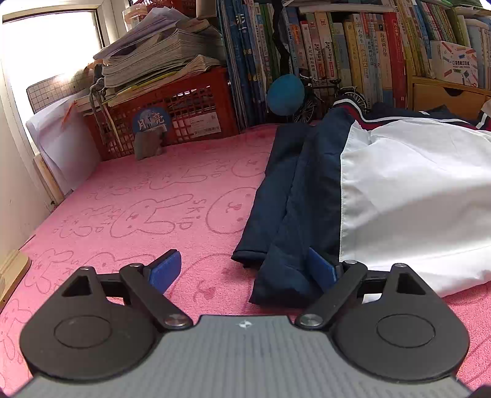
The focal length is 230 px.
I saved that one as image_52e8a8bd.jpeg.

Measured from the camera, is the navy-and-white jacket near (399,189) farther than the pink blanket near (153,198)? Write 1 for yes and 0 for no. 0
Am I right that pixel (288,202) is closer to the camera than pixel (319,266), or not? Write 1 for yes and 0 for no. 0
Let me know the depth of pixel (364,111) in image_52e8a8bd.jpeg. Approx. 38.0 cm.
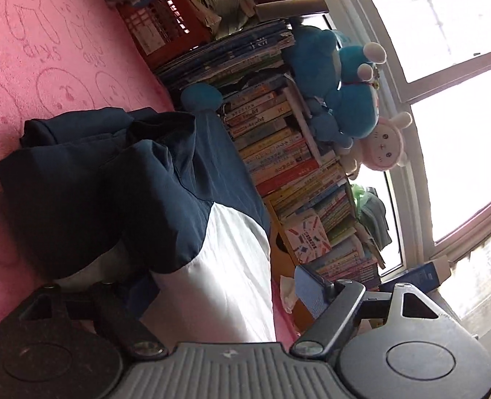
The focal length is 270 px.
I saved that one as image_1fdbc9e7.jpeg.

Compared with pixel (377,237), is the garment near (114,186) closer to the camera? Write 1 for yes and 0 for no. 1
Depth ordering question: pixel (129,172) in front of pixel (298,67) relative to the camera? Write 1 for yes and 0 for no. 1
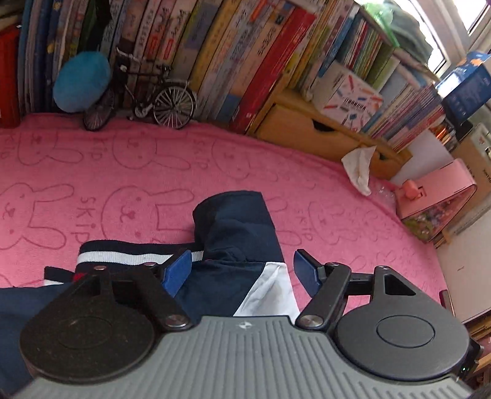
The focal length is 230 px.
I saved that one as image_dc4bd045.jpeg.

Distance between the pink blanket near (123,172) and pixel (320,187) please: Approx. 31.2 cm.
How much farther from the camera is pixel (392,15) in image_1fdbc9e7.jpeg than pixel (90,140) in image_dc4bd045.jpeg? 42.9 cm.
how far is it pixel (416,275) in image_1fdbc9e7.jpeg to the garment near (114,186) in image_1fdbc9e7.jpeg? Approx. 98.0 cm.
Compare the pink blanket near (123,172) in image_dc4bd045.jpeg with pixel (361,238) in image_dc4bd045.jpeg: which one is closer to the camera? The pink blanket near (123,172) in image_dc4bd045.jpeg.
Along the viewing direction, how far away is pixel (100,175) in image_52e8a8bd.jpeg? Approx. 44.1 cm.
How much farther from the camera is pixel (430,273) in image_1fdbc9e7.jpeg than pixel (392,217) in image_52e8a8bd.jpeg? 63.2 cm.
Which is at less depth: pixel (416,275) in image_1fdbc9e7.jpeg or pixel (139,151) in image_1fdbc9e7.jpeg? Pixel (139,151) in image_1fdbc9e7.jpeg.
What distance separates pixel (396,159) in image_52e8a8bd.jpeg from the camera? Approx. 15.9 cm.
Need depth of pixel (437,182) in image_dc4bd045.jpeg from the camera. Approx. 44.3 cm.
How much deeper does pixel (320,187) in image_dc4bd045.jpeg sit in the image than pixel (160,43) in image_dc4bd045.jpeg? Approx. 15.8 cm.
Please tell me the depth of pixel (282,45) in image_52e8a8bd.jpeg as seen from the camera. Approx. 34.2 cm.
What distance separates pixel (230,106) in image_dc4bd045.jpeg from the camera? Approx. 34.5 cm.
